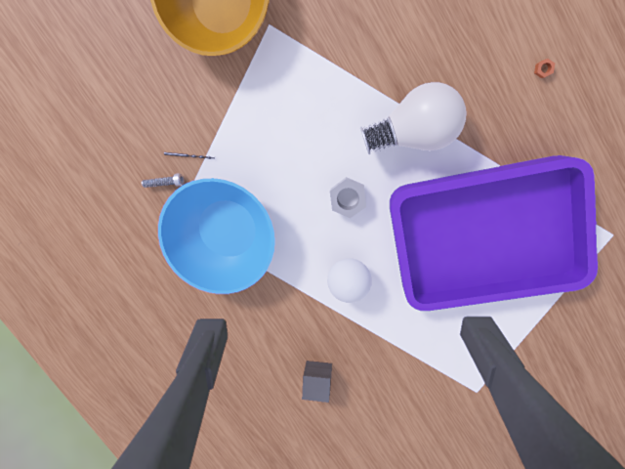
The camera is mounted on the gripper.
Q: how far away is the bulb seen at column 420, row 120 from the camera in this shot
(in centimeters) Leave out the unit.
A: 30.8
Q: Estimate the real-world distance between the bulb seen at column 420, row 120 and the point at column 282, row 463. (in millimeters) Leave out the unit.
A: 420
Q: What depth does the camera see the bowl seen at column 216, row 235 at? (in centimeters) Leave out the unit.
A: 40.3
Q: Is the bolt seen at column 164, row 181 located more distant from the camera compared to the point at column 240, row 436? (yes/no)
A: no
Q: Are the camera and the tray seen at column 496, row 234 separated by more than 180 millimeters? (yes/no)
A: yes
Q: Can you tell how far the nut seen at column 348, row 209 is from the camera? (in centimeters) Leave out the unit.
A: 37.0
